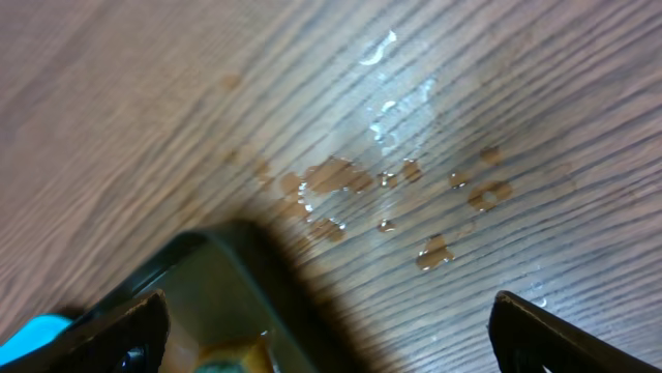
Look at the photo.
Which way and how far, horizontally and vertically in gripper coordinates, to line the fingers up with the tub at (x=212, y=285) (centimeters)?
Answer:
Left 8.0 cm and down 8.7 cm.
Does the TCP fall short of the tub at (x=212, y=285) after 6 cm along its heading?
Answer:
Yes.
